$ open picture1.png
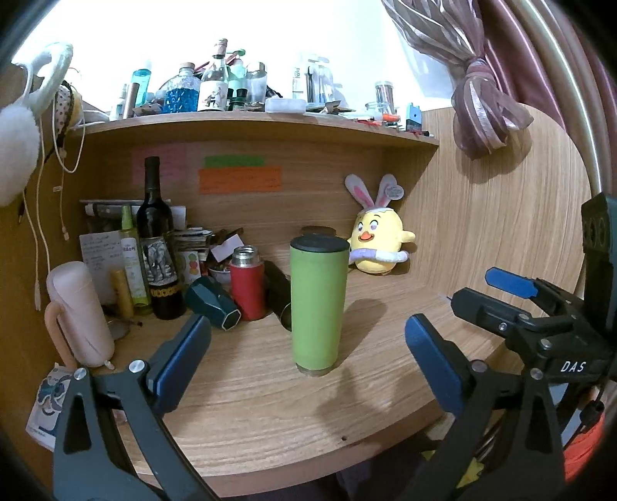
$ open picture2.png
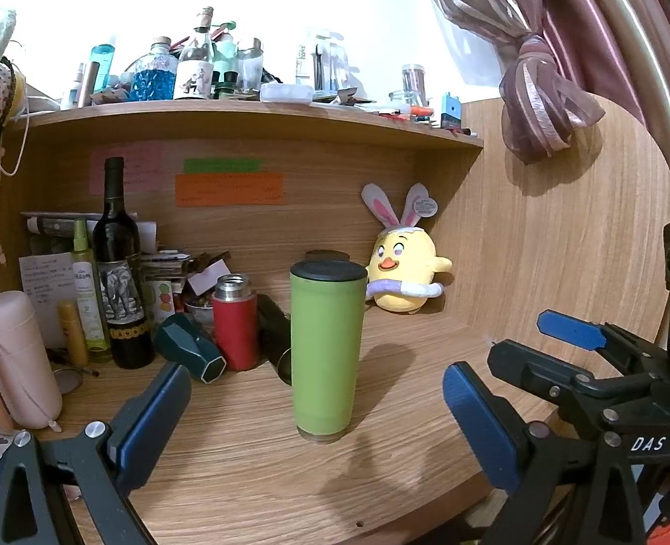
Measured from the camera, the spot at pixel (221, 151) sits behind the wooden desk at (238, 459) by 267 millimeters.
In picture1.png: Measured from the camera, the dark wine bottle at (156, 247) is 336 millimeters away.
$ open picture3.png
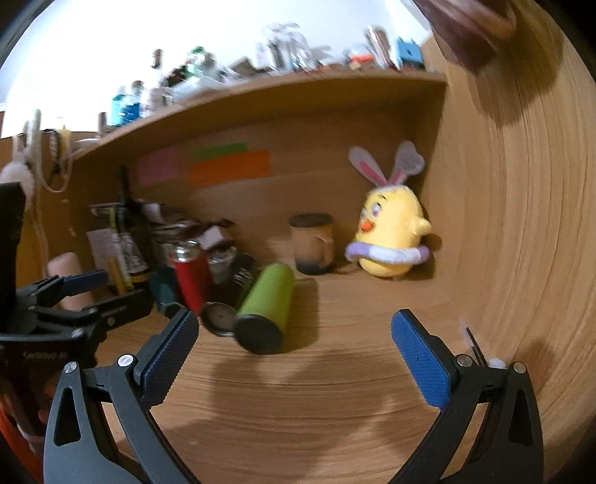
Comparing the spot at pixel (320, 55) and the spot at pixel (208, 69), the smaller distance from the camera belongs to the spot at pixel (208, 69).
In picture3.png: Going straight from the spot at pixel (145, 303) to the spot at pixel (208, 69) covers 457 millimeters.
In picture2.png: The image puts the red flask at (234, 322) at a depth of 371 millimeters.
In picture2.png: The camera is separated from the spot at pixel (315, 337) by 245 millimeters.
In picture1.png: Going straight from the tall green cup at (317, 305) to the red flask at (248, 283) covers 172 millimeters.
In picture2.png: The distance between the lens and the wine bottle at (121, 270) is 319 millimeters.
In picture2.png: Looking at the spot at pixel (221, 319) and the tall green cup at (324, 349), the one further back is the spot at pixel (221, 319).
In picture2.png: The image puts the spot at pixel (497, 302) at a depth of 506 millimeters.
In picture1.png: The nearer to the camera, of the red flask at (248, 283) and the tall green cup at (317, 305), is the tall green cup.
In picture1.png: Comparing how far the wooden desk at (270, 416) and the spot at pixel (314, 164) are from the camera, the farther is the spot at pixel (314, 164).
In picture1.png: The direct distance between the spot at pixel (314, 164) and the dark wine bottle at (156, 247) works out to 438 millimeters.
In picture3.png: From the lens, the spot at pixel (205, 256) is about 365 millimeters away.
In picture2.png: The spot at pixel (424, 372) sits 421 millimeters from the camera.
